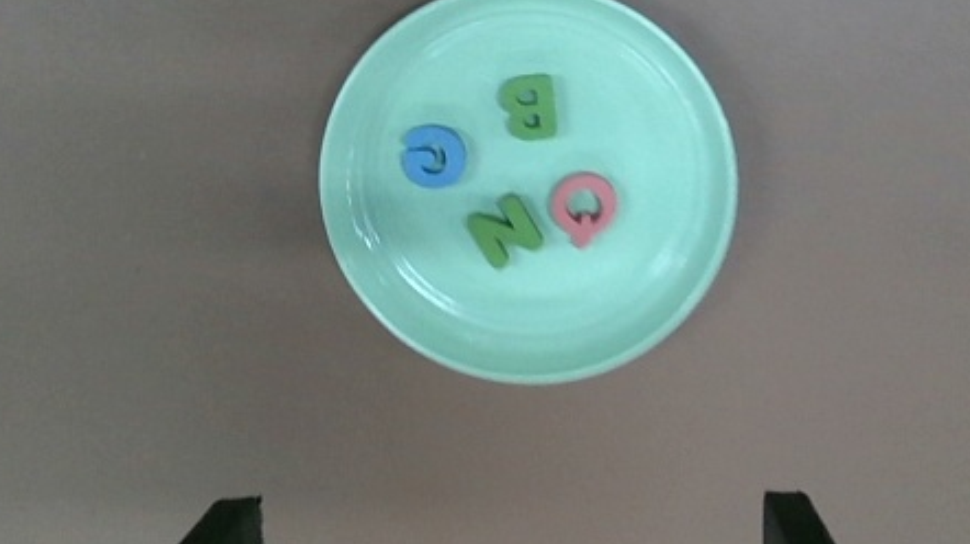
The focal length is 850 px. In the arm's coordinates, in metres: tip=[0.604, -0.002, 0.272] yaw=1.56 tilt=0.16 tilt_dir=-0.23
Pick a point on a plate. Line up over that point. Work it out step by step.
Plate: at (521, 321)
Where the gripper would land: (559, 176)
Offset right in the image ~ -0.021 m
Offset up in the image ~ -0.077 m
Image right, in the arm's axes = (cos(yaw), sin(yaw)) = (cos(1.56), sin(1.56)) = (0.011, 1.000)
Image up, in the arm's axes = (-sin(yaw), cos(yaw)) = (-1.000, 0.011)
Move = offset right * image right + offset up * image up = -0.021 * (0.011, 1.000) + (-0.077) * (-1.000, 0.011) = (0.077, -0.022) m
New position = tip + move = (0.604, -0.002) + (0.077, -0.022) = (0.681, -0.024) m
Length of the move = sqrt(0.077**2 + (-0.022)**2) = 0.080 m
Lined up already (within 0.02 m)? 0.080 >= 0.02, so no
